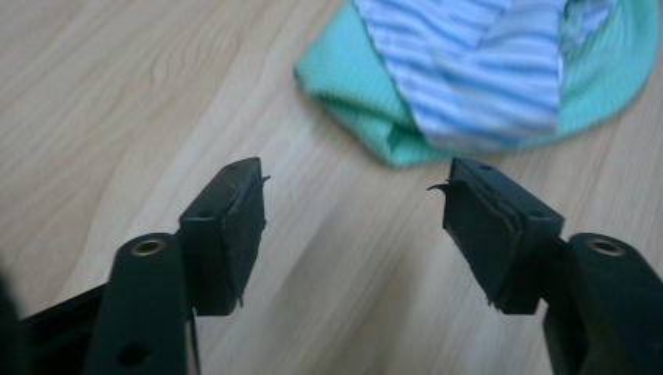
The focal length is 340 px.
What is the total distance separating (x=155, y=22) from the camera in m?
0.184

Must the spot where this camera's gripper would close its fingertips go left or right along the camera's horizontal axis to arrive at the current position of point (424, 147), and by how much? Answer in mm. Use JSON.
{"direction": "right", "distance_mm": 28}

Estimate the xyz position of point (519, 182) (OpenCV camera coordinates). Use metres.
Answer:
(0.077, -0.002, 0.138)

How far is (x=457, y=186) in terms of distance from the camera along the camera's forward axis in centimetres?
9.6

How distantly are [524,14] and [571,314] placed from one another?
12.2 centimetres

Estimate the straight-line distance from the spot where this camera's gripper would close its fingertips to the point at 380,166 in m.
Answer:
0.034

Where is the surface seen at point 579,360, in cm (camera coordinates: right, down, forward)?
(4.6, 3.2, 6.2)

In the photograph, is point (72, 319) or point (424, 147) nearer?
point (72, 319)

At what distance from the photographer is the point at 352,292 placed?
12.0 centimetres

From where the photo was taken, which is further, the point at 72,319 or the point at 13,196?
the point at 13,196

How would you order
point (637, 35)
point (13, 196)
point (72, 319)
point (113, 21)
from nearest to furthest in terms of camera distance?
point (72, 319) < point (13, 196) < point (637, 35) < point (113, 21)

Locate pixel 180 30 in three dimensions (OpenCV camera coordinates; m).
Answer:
(-0.081, -0.085, 0.181)

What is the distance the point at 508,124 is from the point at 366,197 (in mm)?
59

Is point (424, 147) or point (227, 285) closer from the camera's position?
point (227, 285)

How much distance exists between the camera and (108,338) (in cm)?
5.0

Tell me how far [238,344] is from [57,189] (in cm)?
10.2

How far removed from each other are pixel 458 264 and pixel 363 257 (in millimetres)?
35

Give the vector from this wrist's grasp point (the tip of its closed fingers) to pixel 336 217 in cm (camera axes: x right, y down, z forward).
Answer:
(-0.8, 1.0, 2.1)

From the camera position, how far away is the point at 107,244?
13.0 cm

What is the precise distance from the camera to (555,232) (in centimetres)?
7.0

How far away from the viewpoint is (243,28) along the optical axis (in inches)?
7.10

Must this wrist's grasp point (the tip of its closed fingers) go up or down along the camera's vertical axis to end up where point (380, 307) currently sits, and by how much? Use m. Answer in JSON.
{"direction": "down", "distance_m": 0.040}

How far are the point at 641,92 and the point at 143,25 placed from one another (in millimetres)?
252

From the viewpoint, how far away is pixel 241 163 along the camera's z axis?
99mm

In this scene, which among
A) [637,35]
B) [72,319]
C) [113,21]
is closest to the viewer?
[72,319]

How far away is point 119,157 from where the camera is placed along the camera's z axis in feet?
0.483
